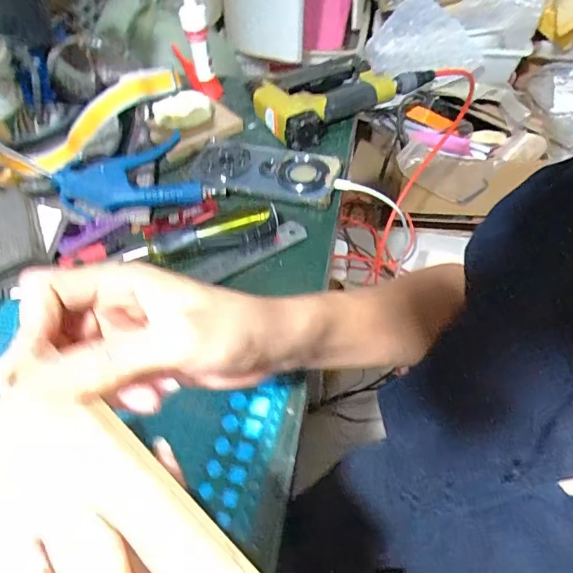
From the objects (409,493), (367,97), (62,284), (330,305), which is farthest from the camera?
(367,97)

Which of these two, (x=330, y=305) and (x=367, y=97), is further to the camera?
(x=367, y=97)

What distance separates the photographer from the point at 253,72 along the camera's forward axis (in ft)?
4.24

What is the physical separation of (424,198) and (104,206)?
3.052 ft

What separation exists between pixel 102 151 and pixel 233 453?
0.38m

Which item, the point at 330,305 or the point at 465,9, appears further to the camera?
the point at 465,9

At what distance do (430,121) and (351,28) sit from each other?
0.38m

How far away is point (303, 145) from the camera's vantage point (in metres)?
0.54

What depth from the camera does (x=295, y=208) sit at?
471 mm

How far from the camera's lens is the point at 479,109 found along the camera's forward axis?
1.14m

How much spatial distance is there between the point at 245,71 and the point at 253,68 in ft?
0.12

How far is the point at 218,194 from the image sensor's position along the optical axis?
480 mm

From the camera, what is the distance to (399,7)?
120.2cm

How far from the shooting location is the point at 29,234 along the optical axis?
0.40 meters

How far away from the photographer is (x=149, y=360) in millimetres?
188

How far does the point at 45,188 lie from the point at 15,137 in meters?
0.08

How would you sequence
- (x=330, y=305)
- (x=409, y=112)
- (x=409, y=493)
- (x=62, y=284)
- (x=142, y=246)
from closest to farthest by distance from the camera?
(x=62, y=284), (x=330, y=305), (x=409, y=493), (x=142, y=246), (x=409, y=112)

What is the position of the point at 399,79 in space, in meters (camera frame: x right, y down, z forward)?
(0.148, -0.272, 0.585)

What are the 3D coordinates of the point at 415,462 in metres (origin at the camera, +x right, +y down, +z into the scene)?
(0.105, 0.144, 0.365)

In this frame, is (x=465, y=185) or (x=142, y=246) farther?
(x=465, y=185)

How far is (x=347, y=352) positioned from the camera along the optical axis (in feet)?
0.94

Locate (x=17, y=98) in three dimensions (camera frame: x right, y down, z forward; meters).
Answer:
(-0.306, -0.214, 0.506)

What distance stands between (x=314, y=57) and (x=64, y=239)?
3.405 feet
